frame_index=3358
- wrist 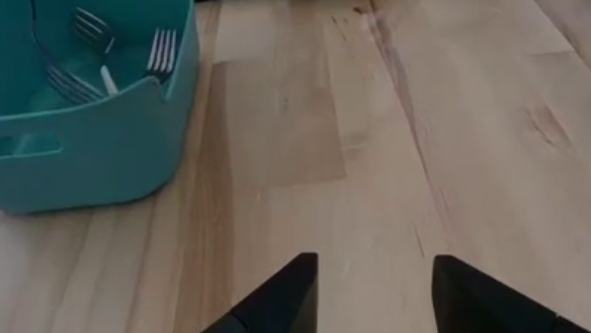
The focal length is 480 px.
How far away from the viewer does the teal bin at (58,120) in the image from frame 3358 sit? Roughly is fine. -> Estimated at 9 in.
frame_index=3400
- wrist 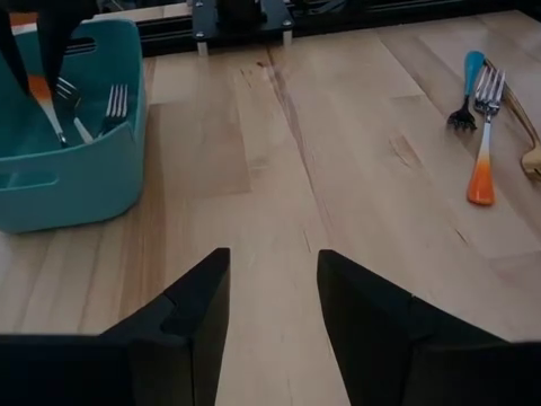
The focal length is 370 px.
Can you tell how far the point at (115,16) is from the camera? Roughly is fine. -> Roughly 22 in.
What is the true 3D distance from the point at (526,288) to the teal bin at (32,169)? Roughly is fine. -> Around 12 in, point to point.
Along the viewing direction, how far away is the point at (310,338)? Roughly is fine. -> 8 in from the camera.
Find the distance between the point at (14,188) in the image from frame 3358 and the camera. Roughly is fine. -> The depth is 11 in.
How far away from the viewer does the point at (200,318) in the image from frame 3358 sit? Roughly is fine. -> Estimated at 9 in.
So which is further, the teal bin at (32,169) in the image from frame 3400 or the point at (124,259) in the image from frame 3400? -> That would be the point at (124,259) in the image from frame 3400.
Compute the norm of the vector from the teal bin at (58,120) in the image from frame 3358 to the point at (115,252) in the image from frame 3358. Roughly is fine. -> Roughly 3 in.
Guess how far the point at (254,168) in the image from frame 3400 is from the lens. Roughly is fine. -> Depth: 12 in.
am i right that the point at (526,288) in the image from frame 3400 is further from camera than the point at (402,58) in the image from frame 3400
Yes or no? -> No.
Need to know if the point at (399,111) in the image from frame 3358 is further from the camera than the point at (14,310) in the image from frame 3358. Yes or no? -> Yes.
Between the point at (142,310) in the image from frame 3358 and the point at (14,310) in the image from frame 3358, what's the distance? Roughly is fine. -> I'd say 3 in.
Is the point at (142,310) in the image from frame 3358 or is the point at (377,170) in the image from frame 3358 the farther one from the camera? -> The more distant is the point at (377,170) in the image from frame 3358.
